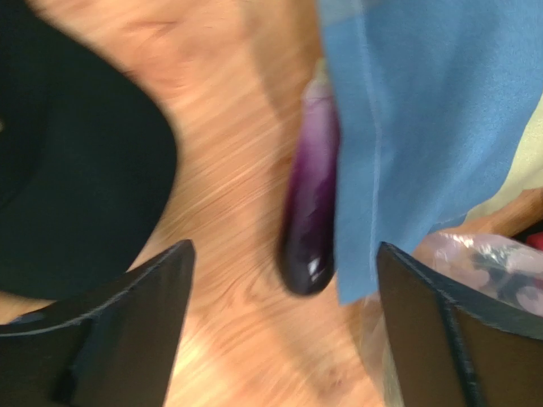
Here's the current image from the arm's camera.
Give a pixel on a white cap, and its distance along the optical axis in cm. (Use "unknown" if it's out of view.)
unknown
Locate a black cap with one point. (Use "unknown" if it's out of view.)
(31, 161)
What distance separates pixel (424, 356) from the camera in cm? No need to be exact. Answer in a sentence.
Pixel (424, 356) appears at a camera distance of 10cm.
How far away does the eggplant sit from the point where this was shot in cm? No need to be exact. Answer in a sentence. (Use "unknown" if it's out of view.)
Relative to the camera, the eggplant sits at a depth of 24cm.
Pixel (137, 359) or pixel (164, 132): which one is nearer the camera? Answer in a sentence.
Comparing pixel (137, 359) and pixel (164, 132), the smaller distance from the camera belongs to pixel (137, 359).
